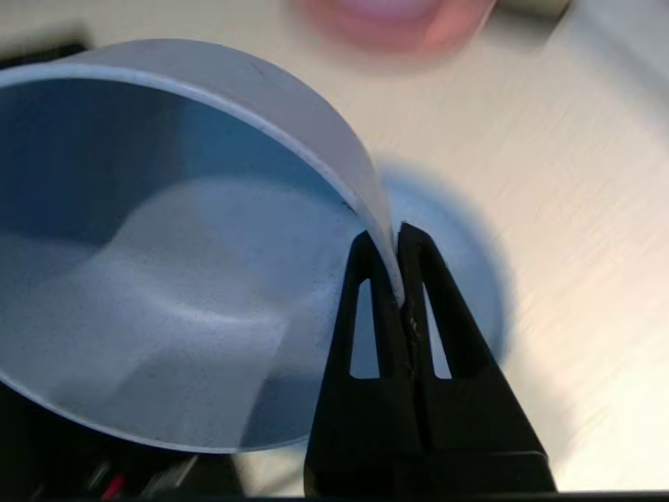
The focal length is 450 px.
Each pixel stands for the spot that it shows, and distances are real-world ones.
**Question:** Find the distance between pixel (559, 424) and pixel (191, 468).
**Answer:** 216 millimeters

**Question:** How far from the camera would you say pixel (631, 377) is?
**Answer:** 270 millimeters

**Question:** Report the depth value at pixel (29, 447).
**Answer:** 267 millimeters

